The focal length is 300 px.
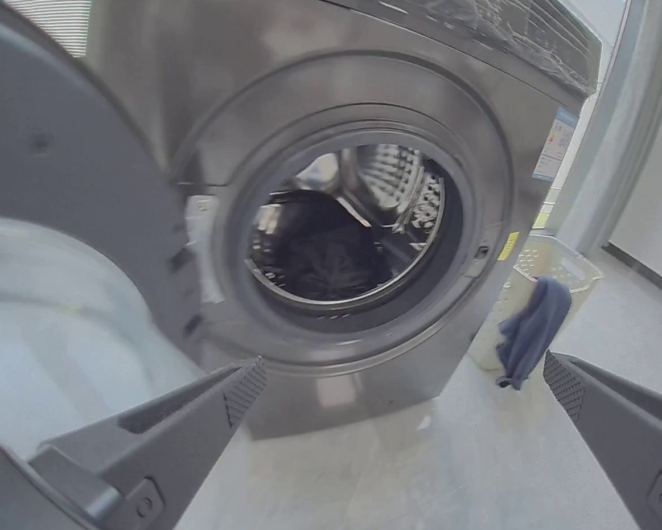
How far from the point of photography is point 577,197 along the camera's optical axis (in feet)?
4.639

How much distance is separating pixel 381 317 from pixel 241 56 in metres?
0.392

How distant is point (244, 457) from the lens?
553 mm

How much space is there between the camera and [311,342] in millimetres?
426

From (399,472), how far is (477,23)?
0.759 meters

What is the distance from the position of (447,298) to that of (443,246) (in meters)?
0.088

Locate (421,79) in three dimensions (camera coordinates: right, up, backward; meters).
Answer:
(0.081, 0.177, -0.237)

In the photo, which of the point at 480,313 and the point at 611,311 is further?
the point at 611,311

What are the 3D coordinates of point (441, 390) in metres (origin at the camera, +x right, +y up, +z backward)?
(0.257, -0.319, -0.681)

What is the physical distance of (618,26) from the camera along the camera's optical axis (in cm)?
88.3

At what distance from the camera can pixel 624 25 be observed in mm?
857

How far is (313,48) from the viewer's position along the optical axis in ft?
0.660

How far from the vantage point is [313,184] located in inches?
23.27

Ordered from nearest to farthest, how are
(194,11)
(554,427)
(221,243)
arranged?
(194,11) → (221,243) → (554,427)

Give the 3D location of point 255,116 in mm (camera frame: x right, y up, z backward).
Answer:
(-69, 123, -234)

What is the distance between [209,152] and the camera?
24.4 cm

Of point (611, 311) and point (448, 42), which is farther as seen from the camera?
point (611, 311)

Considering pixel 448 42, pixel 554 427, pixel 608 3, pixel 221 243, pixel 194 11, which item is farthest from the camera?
pixel 608 3

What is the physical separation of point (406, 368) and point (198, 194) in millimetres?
458

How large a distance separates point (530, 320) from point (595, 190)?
1432 mm

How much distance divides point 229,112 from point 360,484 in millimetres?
653

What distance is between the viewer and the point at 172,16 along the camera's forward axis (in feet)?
0.537
